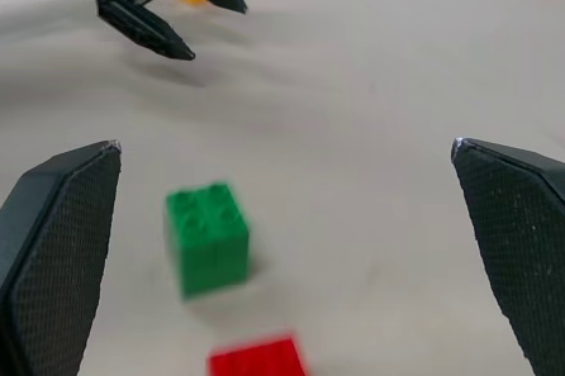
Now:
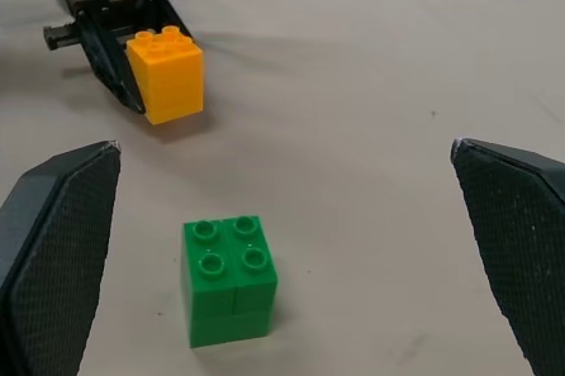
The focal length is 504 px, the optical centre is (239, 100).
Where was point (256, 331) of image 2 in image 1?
[237, 277]
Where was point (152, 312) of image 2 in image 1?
[145, 277]
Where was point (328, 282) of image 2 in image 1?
[294, 235]
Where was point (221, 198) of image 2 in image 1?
[193, 178]
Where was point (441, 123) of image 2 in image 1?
[379, 95]
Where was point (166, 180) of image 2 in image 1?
[142, 169]
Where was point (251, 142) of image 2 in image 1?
[214, 129]
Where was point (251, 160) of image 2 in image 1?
[216, 143]
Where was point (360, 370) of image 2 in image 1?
[326, 299]
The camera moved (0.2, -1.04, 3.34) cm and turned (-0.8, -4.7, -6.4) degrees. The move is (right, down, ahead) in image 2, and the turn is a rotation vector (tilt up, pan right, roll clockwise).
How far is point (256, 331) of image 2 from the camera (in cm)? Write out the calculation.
In image 1: (237, 277)
Lens distortion: small
Corrected for the turn = (237, 277) rotated by (0.8, 4.7, 6.4) degrees = (259, 270)
Disparity in y = 270 - 331 = -61 px
Pixels from centre = 270 - 100 = 170 px
Depth = (focal length × move down - pixels from centre × move ahead) / disparity = (504 × (-1.04) - 170 × 3.34) / (-61) = (-524.16 - 567.8) / (-61) = -1091.96 / (-61) = 17.9 cm
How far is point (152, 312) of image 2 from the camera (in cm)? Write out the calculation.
In image 1: (145, 277)
Lens distortion: small
Corrected for the turn = (145, 277) rotated by (0.8, 4.7, 6.4) degrees = (169, 258)
Disparity in y = 258 - 312 = -54 px
Pixels from centre = 258 - 100 = 158 px
Depth = (focal length × move down - pixels from centre × move ahead) / disparity = (504 × (-1.04) - 158 × 3.34) / (-54) = (-524.16 - 527.72) / (-54) = -1051.88 / (-54) = 19.5 cm
